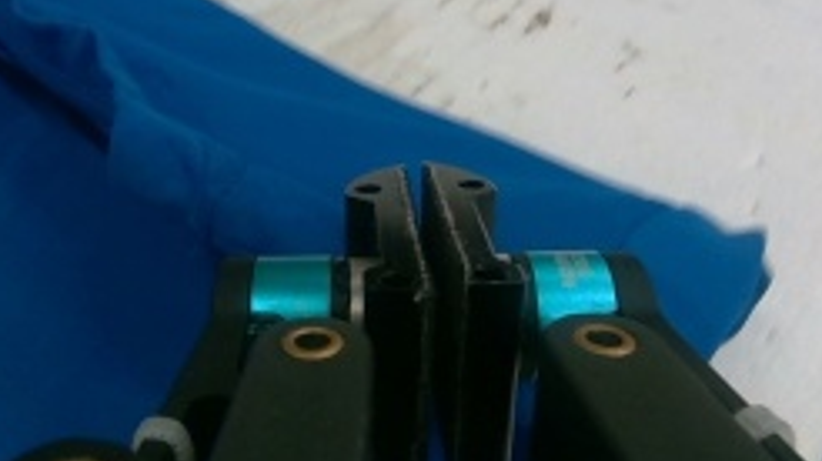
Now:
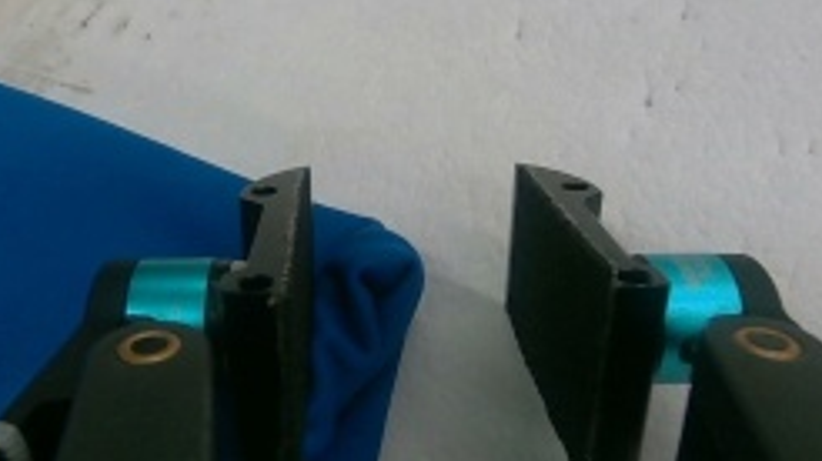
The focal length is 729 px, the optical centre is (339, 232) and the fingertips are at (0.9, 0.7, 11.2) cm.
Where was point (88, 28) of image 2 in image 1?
[421, 94]
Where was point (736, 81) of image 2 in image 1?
out of view
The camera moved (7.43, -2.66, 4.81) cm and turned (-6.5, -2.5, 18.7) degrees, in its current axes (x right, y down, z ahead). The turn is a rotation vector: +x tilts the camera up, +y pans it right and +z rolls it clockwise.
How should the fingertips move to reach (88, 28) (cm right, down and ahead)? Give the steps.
Same point in image 1: (421, 94)
Lens distortion: small
With the camera's turn undone = (421, 94) rotated by (6.5, 2.5, -18.7) degrees = (392, -19)
Shift in x = 392 − 88 = 304 px
Pixels from centre = 392 − 339 = 53 px
Depth = (focal length × move right − pixels from centre × move ahead) / shift = (729 × 7.43 − 53 × 4.81) / 304 = (5416.47 − 254.93) / 304 = 5161.54 / 304 = 17.0 cm
Right of the camera = (x − centre x) × depth / focal length = (88 − 339) × 17.0 / 729 = -5.9 cm
Down from the camera = (y − centre y) × depth / focal length = (28 − 232) × 17.0 / 729 = -4.8 cm
From the fingertips = (right, down, depth) − fingertips = (-5.9, -4.8, 17.0) − (0.9, 0.7, 11.2) = (-6.8, -5.5, 5.8) cm
Between the fingers? no
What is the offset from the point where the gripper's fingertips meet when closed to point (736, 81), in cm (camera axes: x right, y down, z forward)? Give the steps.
Same point in image 1: out of view, so can't triangulate
Estimated depth ≈ 12.0 cm
Right of the camera = (x − centre x) × depth / focal length = (736 − 339) × 12.0 / 729 = 6.5 cm
Down from the camera = (y − centre y) × depth / focal length = (81 − 232) × 12.0 / 729 = -2.5 cm
From the fingertips = (right, down, depth) − fingertips = (6.5, -2.5, 12.0) − (0.9, 0.7, 11.2) = (5.6, -3.2, 0.8) cm
Between the fingers? no
